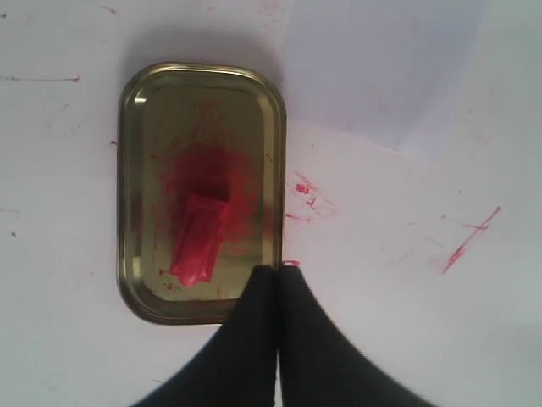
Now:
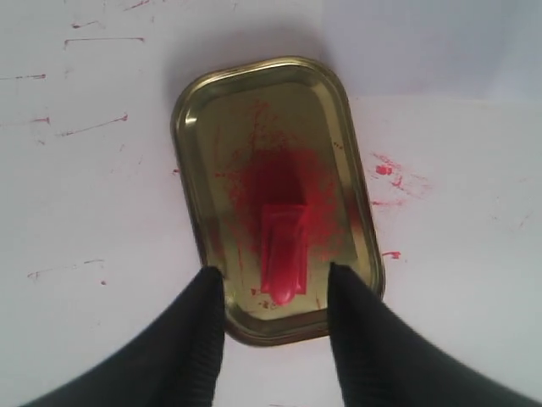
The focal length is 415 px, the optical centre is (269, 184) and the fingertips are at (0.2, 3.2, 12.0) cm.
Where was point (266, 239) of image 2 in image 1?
[185, 226]
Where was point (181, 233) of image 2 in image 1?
[104, 204]
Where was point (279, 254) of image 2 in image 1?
[193, 241]
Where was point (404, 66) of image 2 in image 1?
[340, 105]
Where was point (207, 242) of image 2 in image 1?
[127, 217]
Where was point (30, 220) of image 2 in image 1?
out of view
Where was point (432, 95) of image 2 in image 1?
[356, 135]
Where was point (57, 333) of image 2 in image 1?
out of view
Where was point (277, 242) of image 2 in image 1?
[194, 231]
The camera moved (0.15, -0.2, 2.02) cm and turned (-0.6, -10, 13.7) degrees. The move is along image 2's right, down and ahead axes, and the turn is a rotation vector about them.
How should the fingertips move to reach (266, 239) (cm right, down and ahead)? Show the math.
In image 1: (185, 226)
Lens distortion: small
Corrected for the turn = (185, 226) rotated by (0.6, 10, -13.7) degrees = (269, 231)
Disparity in y = 231 - 239 = -8 px, too small to triangulate
Depth ≈ 19.4 cm
Right of the camera = (x - centre x) · depth / focal length = (266 - 269) · 19.4 / 415 = -0.1 cm
Down from the camera = (y - centre y) · depth / focal length = (239 - 184) · 19.4 / 415 = 2.6 cm
From the fingertips = (right, down, depth) - fingertips = (-0.1, 2.6, 19.4) - (0.2, 3.2, 12.0) = (-0.3, -0.6, 7.4) cm
If I closed now, would that point be between the fingertips? no
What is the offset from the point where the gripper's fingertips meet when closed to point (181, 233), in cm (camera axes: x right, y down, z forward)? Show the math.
In image 1: (104, 204)
Lens distortion: small
Corrected for the turn = (104, 204) rotated by (0.6, 10, -13.7) degrees = (191, 227)
Disparity in x = 191 - 181 = 10 px
Pixels from centre = 191 - 269 = -78 px
Depth = (focal length · move right - pixels from centre · move ahead) / disparity = (415 · 0.15 - (-78) · 2.02) / 10 = (62.25 - (-157.56)) / 10 = 219.81 / 10 = 22.0 cm
Right of the camera = (x - centre x) · depth / focal length = (181 - 269) · 22.0 / 415 = -4.7 cm
Down from the camera = (y - centre y) · depth / focal length = (233 - 184) · 22.0 / 415 = 2.6 cm
From the fingertips = (right, down, depth) - fingertips = (-4.7, 2.6, 22.0) - (0.2, 3.2, 12.0) = (-4.9, -0.6, 10.0) cm
If I closed now, would that point be between the fingertips? no
